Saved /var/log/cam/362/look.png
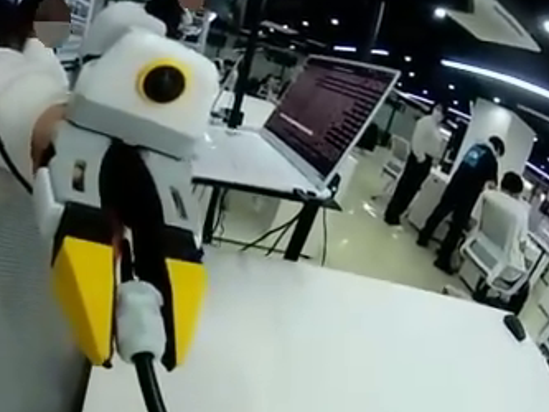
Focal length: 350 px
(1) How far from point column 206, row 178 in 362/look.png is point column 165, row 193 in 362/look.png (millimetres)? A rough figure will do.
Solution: about 325 mm
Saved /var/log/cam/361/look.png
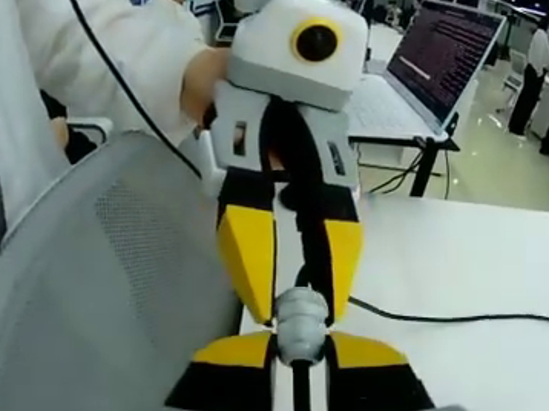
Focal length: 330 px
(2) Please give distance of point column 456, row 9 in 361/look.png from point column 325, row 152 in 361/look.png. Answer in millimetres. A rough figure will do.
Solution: about 570 mm
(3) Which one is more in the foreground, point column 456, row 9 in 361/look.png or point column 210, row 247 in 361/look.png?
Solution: point column 210, row 247 in 361/look.png
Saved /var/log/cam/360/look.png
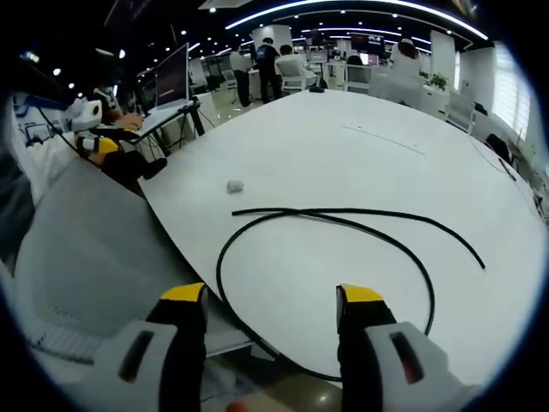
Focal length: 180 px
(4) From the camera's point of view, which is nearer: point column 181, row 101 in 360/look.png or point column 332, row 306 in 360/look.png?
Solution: point column 332, row 306 in 360/look.png
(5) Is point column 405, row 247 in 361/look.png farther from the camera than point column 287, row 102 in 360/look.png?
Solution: nope
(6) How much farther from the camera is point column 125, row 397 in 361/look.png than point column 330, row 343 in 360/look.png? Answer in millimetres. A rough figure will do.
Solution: 71 mm
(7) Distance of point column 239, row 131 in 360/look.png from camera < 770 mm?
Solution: yep
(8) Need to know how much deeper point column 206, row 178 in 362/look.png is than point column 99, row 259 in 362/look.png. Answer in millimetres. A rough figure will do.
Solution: about 375 mm
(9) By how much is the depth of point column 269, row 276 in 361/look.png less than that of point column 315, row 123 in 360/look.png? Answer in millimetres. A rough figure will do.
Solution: 433 mm
